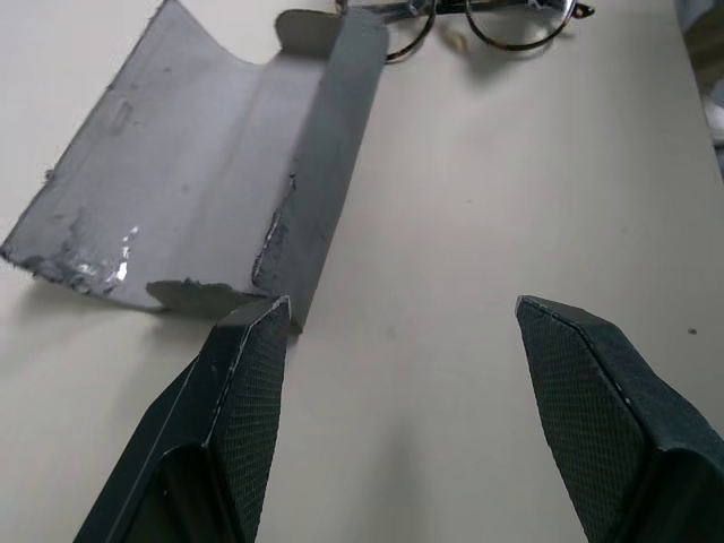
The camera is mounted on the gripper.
<question>Locate the case and estimate the distance from the camera (millimetres).</question>
<answer>(191, 192), 210 mm</answer>
<question>Along the viewing direction, how far away is the point at (380, 482)? (Unit: millimetres)</question>
<answer>133 mm</answer>
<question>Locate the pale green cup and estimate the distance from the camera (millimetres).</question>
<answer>not in this picture</answer>
